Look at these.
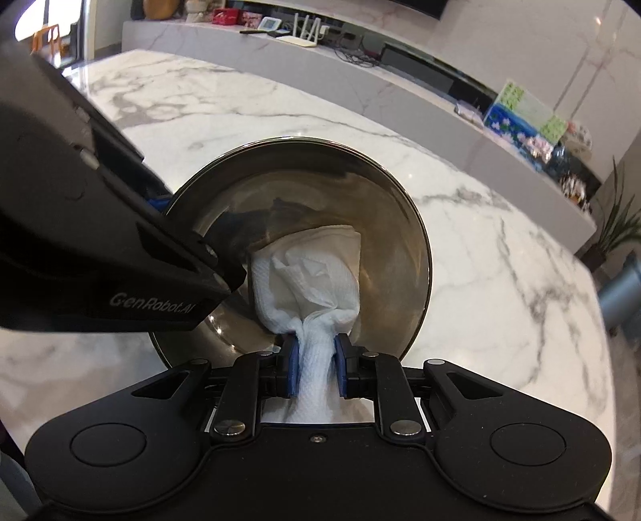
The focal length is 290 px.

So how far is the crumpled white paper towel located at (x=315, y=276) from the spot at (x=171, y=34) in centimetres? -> 214.8
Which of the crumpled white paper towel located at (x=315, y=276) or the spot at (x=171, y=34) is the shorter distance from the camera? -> crumpled white paper towel located at (x=315, y=276)
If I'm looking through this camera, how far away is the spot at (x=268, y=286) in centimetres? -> 14.0
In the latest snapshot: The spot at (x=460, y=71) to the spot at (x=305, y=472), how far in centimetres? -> 165.5
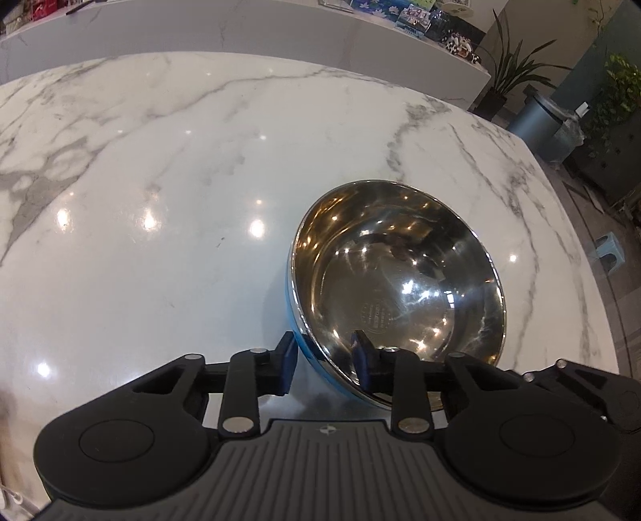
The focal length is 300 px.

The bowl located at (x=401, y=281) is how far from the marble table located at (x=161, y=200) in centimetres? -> 18.0
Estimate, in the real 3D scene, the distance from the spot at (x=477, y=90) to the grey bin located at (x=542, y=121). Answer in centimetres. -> 41.6
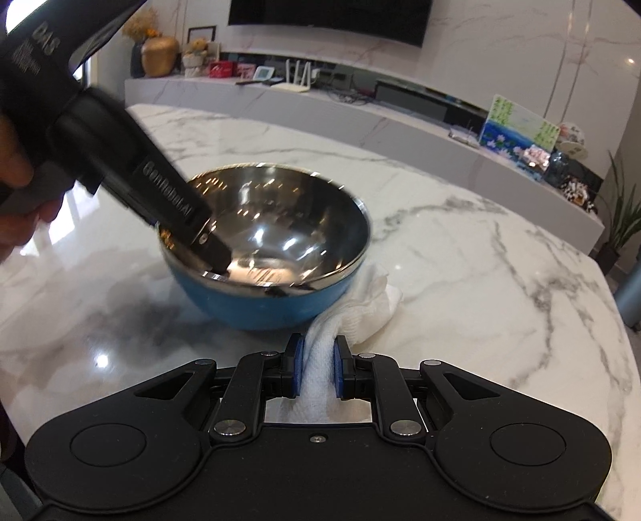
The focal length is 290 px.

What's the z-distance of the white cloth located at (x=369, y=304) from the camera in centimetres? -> 16.3
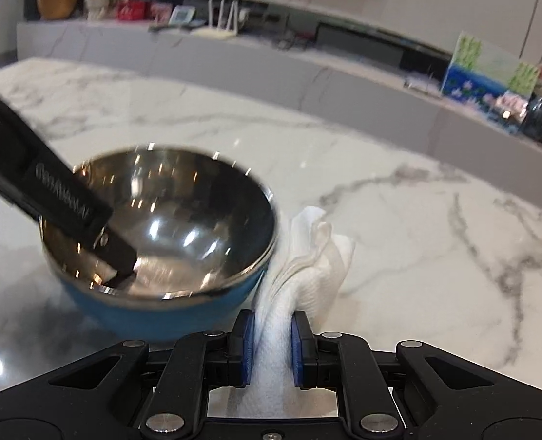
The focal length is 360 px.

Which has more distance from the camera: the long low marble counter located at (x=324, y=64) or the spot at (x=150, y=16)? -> spot at (x=150, y=16)
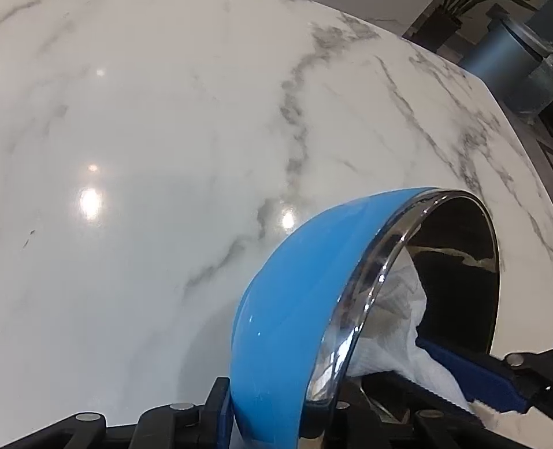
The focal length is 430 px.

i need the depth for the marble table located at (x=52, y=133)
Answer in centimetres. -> 20.5
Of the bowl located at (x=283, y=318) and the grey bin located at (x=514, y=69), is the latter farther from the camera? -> yes
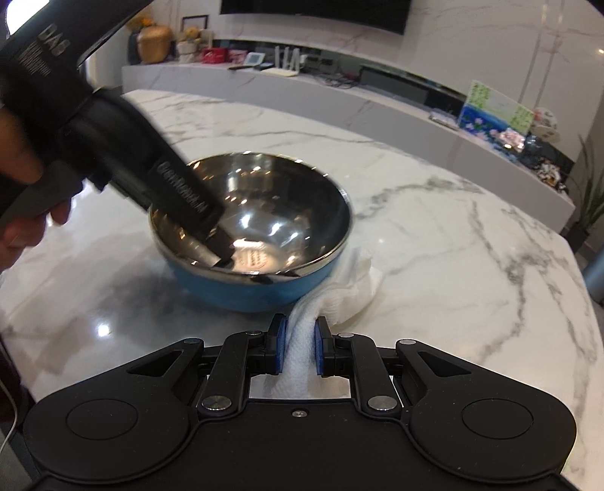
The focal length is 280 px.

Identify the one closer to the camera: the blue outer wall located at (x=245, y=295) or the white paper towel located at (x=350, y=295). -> blue outer wall
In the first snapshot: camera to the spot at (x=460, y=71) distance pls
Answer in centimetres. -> 113.3
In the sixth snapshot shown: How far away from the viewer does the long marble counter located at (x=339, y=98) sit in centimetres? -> 126.0
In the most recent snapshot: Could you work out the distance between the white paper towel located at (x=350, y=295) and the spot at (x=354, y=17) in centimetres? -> 156.4
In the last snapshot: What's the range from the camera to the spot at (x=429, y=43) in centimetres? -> 104.5
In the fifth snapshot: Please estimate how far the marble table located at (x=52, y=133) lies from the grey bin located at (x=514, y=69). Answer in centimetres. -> 178.0
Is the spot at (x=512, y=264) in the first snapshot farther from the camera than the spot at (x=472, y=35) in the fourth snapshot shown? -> no
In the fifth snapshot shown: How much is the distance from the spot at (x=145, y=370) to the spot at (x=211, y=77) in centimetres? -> 20.2
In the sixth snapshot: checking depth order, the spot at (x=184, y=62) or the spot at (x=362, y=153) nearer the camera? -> spot at (x=362, y=153)
